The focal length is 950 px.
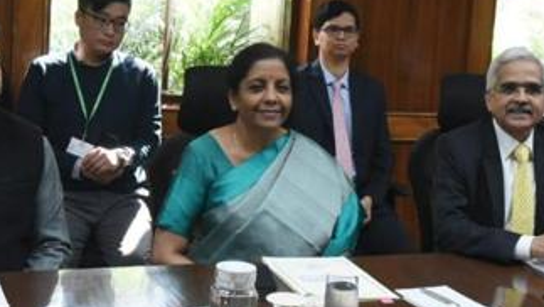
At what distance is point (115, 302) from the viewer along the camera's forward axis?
6.08 feet

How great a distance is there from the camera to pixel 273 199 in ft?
8.04

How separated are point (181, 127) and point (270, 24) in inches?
58.3

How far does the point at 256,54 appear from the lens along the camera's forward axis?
8.82 ft

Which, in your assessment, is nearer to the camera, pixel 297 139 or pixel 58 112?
pixel 297 139

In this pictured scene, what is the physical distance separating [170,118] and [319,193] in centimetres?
184

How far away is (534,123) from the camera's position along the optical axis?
9.15ft

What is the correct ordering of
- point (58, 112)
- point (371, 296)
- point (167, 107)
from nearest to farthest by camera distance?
point (371, 296)
point (58, 112)
point (167, 107)

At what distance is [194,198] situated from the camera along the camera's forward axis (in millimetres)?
2498

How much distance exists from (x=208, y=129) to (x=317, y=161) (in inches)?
27.3

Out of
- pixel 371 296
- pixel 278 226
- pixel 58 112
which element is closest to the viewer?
pixel 371 296

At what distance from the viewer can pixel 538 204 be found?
2775 millimetres

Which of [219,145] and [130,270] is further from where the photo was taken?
[219,145]

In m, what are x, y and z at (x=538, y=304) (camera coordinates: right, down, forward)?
(0.56, 0.32, 2.07)

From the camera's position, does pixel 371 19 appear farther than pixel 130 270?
Yes

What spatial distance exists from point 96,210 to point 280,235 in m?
1.12

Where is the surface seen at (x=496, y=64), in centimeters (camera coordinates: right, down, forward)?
(66, -26, 286)

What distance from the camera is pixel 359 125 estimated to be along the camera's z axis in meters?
3.94

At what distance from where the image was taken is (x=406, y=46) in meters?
4.75

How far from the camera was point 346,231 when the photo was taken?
8.40 feet

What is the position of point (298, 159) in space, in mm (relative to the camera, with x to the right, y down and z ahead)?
(72, 16, 2573)

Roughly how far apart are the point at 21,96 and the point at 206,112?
77cm

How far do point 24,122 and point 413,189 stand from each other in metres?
1.38
